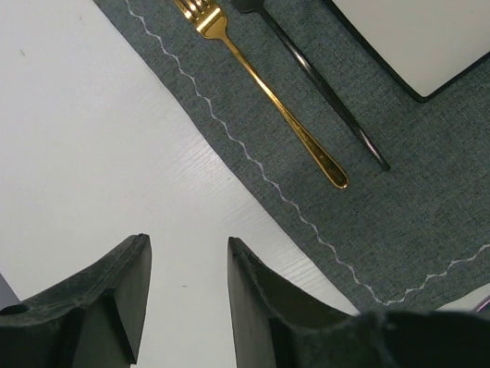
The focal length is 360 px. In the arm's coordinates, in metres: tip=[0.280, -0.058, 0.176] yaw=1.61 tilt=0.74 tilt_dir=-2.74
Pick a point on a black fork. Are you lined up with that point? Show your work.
Black fork: pixel (324, 87)
Going straight down, the gripper lands at: (255, 184)
Offset right in the image ~ 0.049 m
Offset up in the image ~ 0.076 m
Image right, in the arm's axes = (cos(yaw), sin(yaw)) = (cos(1.61), sin(1.61)) = (-0.039, 0.999)
Image up, in the arm's axes = (-sin(yaw), cos(yaw)) = (-0.999, -0.039)
Move = offset right * image right + offset up * image up = 0.049 * (-0.039, 0.999) + 0.076 * (-0.999, -0.039) = (-0.078, 0.046) m
Goal = tip + move = (0.280, -0.058) + (-0.078, 0.046) = (0.202, -0.012) m
Distance to move = sqrt((-0.078)**2 + 0.046**2) = 0.091 m
Lined up (within 0.02 m)? 0.091 >= 0.02, so no
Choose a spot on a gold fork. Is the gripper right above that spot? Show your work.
Gold fork: pixel (255, 75)
Going straight down, the gripper lands at: (255, 184)
Offset right in the image ~ -0.003 m
Offset up in the image ~ 0.086 m
Image right, in the arm's axes = (cos(yaw), sin(yaw)) = (cos(1.61), sin(1.61)) = (-0.039, 0.999)
Image up, in the arm's axes = (-sin(yaw), cos(yaw)) = (-0.999, -0.039)
Move = offset right * image right + offset up * image up = -0.003 * (-0.039, 0.999) + 0.086 * (-0.999, -0.039) = (-0.086, -0.006) m
Goal = tip + move = (0.280, -0.058) + (-0.086, -0.006) = (0.194, -0.064) m
Distance to move = sqrt((-0.086)**2 + (-0.006)**2) = 0.086 m
Lined up (within 0.02 m)? 0.086 >= 0.02, so no
